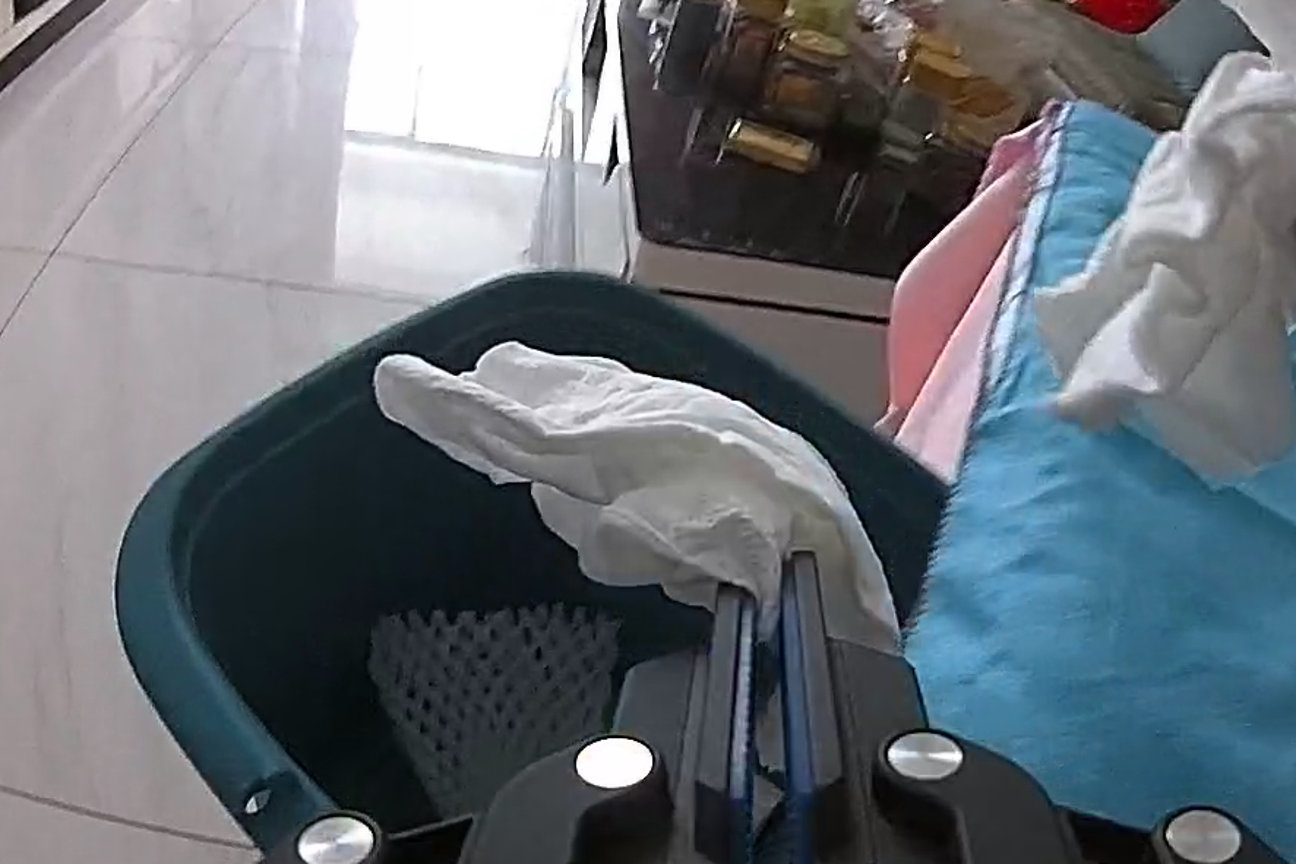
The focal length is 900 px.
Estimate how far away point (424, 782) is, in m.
0.268
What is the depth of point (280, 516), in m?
0.209
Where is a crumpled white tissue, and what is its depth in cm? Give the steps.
Position in the image: (638, 461)
Edges: (614, 586), (676, 381)
Size in the image = √((676 - 614)² + (586 - 381)²) = 214 px
Physical size ≈ 3.1 cm
Distance from the camera = focal length × physical size / size in the image = 900 × 3.1 / 214 = 13.0 cm
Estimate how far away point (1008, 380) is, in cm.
23.8
